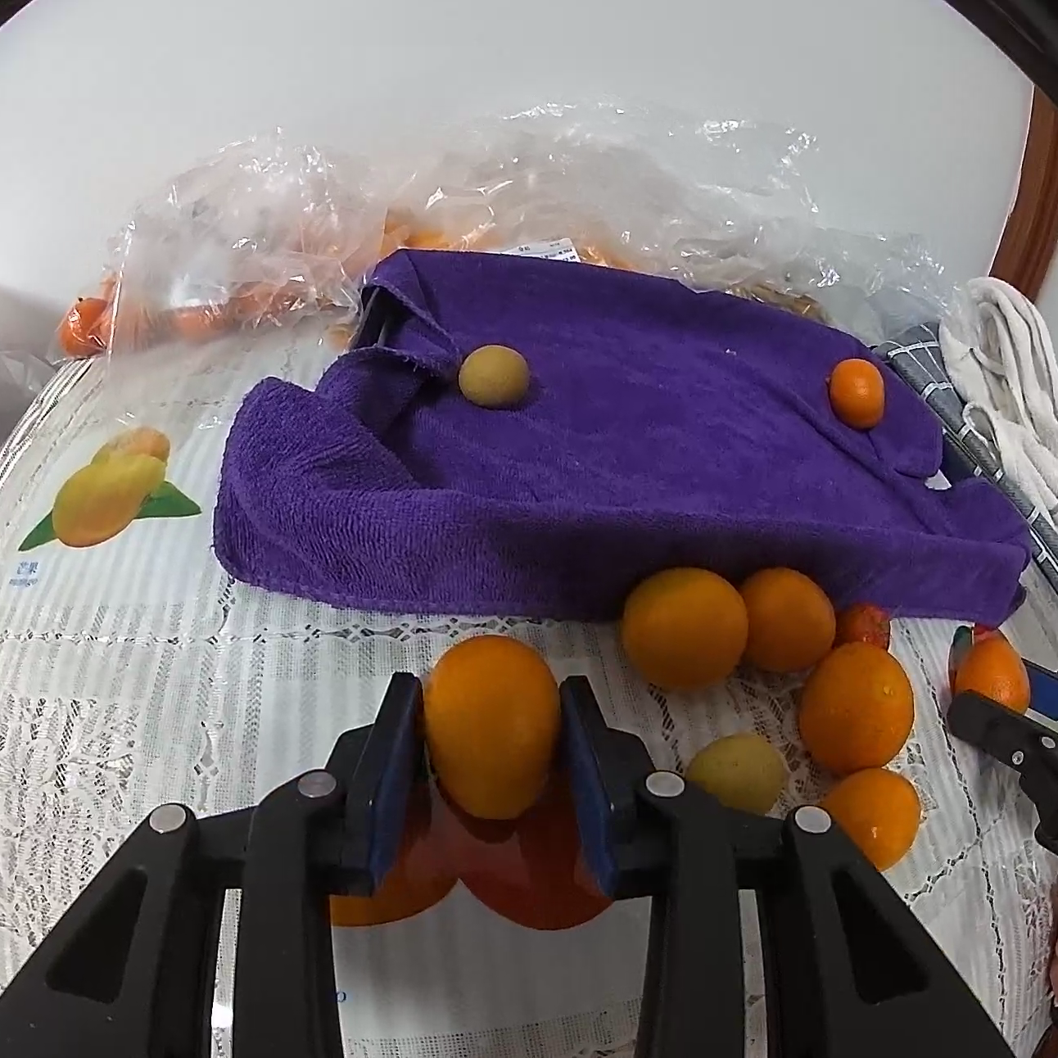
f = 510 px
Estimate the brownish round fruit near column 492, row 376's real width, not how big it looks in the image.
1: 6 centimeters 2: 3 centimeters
2

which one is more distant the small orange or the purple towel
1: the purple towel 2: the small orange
2

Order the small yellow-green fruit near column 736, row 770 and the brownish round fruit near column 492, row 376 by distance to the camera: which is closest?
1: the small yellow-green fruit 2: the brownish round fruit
1

